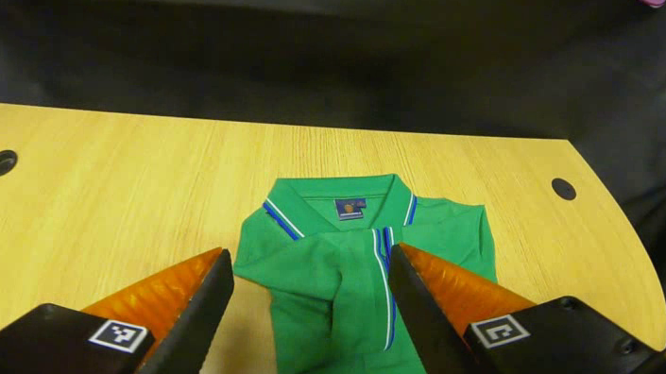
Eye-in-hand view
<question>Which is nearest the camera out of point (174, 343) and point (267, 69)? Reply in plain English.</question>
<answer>Point (174, 343), it seems.</answer>
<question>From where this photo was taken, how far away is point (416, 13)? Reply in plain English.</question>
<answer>I'd estimate 0.256 metres.</answer>
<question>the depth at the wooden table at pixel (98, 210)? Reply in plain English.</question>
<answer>0.232 metres or so.</answer>
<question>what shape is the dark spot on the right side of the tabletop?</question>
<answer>it's round.</answer>
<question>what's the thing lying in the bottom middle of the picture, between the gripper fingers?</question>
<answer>a green polo shirt</answer>
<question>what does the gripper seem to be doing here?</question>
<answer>it looks like it's about to handle or fold a piece of clothing.</answer>
